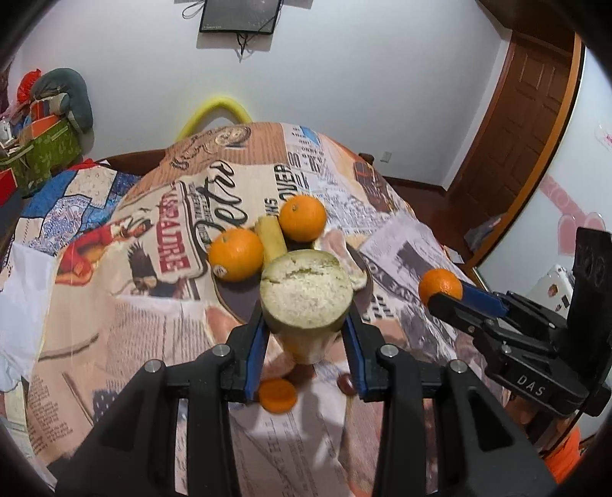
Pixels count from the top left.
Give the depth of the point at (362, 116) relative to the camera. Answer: The point at (362, 116) has a depth from the camera of 56 inches.
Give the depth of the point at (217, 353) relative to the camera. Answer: The point at (217, 353) has a depth from the camera of 3 inches.
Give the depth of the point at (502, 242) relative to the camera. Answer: The point at (502, 242) has a depth from the camera of 39 inches.
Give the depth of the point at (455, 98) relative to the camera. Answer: The point at (455, 98) has a depth from the camera of 54 inches.
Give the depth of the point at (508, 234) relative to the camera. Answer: The point at (508, 234) has a depth from the camera of 38 inches.
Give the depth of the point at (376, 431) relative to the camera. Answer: The point at (376, 431) has a depth from the camera of 7 inches.
